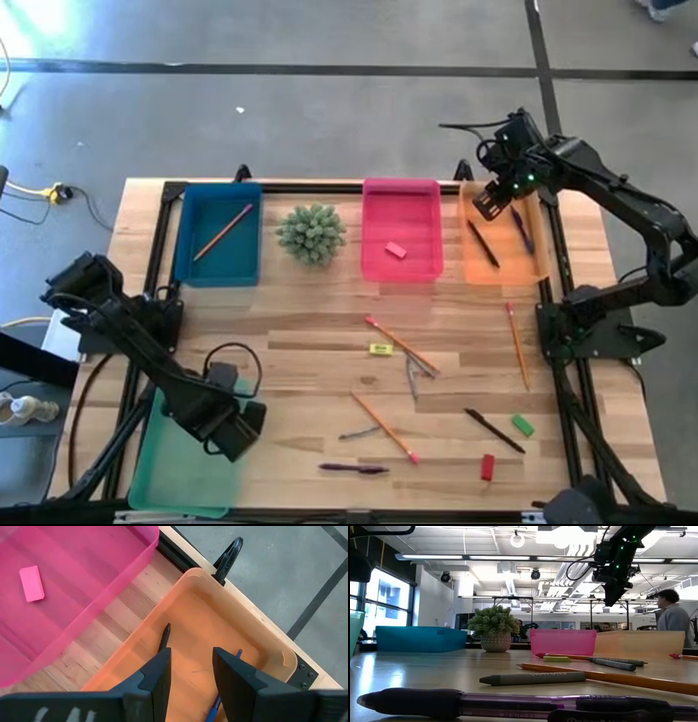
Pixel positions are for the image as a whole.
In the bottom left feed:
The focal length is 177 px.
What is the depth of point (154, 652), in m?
0.272
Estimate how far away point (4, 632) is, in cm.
24.8
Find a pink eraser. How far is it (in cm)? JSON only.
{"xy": [31, 583], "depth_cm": 24.8}
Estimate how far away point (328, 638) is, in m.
1.282
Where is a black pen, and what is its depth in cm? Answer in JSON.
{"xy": [163, 637], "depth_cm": 26.9}
